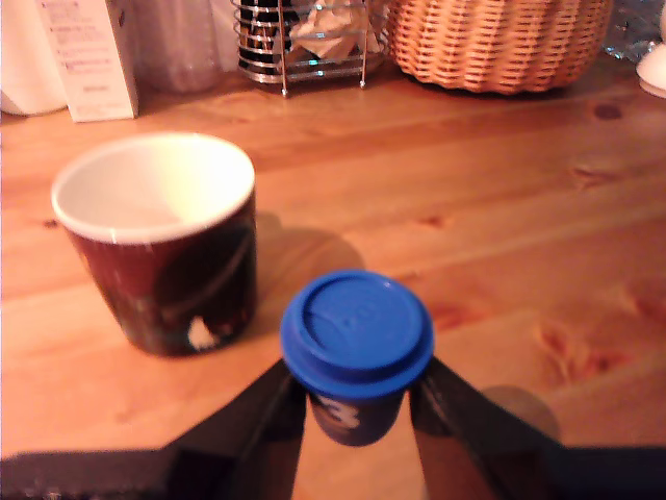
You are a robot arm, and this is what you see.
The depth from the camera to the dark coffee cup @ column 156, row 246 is 17.8cm.
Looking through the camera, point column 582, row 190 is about 35.5cm away.
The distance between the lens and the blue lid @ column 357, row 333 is 10.6cm.
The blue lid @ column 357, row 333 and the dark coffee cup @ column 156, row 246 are 10.3cm apart.
